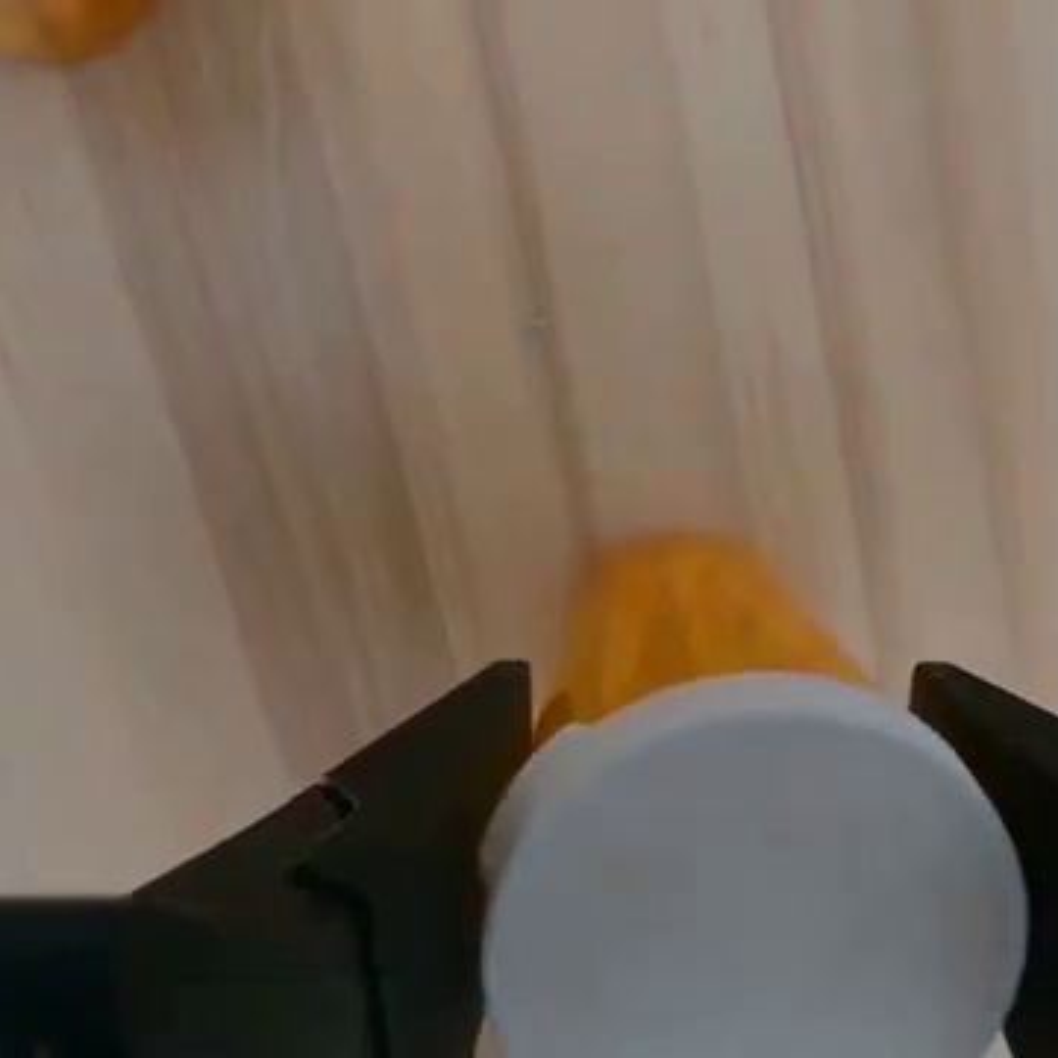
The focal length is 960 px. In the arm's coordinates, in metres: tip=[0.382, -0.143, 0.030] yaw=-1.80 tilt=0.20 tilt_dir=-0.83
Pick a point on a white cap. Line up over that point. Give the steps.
White cap: at (750, 865)
Where the gripper would land: (736, 698)
Offset right in the image: about -0.006 m
Offset up in the image: about -0.002 m
Image right, in the arm's axes = (cos(yaw), sin(yaw)) = (cos(-1.80), sin(-1.80)) = (-0.227, -0.974)
Image up, in the arm's axes = (-sin(yaw), cos(yaw)) = (0.974, -0.227)
Move = offset right * image right + offset up * image up = -0.006 * (-0.227, -0.974) + (-0.002) * (0.974, -0.227) = (-0.001, 0.006) m
Target = tip + move = (0.382, -0.143) + (-0.001, 0.006) = (0.381, -0.137) m
Length of the move = sqrt((-0.001)^2 + 0.006^2) = 0.006 m
Lined up before moving (within 0.02 m)? 0.006 < 0.02, so yes
